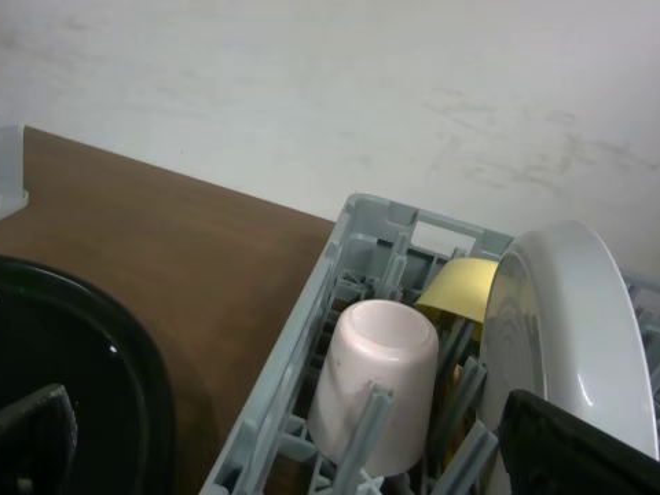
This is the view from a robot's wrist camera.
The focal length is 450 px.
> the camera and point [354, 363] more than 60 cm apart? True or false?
False.
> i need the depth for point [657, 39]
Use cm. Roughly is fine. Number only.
50
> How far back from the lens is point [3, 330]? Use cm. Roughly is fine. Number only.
31
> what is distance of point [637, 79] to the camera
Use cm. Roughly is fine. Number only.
52
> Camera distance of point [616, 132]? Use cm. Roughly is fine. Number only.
54
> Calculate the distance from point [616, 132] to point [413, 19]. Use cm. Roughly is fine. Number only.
27
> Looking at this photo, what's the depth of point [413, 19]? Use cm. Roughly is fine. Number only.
53
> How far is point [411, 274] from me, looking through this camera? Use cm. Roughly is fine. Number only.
50
